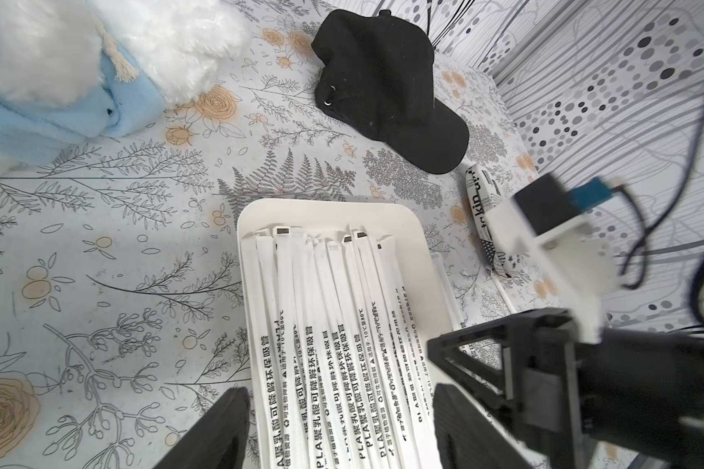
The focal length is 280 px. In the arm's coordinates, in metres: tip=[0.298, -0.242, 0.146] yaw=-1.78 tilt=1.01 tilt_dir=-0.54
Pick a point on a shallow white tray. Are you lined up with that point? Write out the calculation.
Shallow white tray: pixel (385, 219)
Spot straight below the gripper: (254, 393)
Offset right in the picture ≈ 0.113 m
Offset up in the picture ≈ 0.151 m
Picture right, in the arm's axes = (cos(yaw), sin(yaw)) = (cos(-1.78), sin(-1.78)) = (-0.208, -0.978)
Picture up, in the arm's axes = (-sin(yaw), cos(yaw)) = (0.978, -0.208)
Move = offset right · picture right + offset up · picture up = 0.113 · (-0.208, -0.978) + 0.151 · (0.978, -0.208) = (0.124, -0.142) m
Goal = tip + move = (0.298, -0.242) + (0.124, -0.142) = (0.422, -0.384) m
Distance to move = √(0.124² + (-0.142)²) = 0.189 m
Lined up (within 0.02 m)? 0.189 ≥ 0.02, so no
